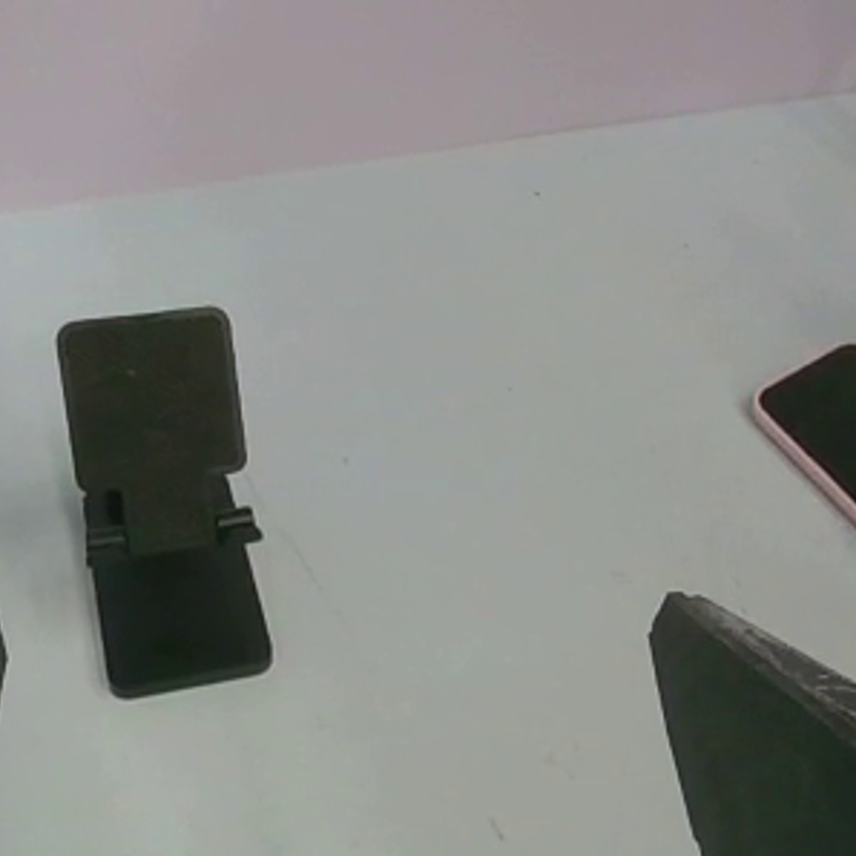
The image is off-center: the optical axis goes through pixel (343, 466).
**Question:** Provide the 3D position vector of the pink-cased phone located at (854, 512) in the camera's frame, axes x right, y down, z forward, in centimetres.
**Answer:** (25.4, 2.3, 55.5)

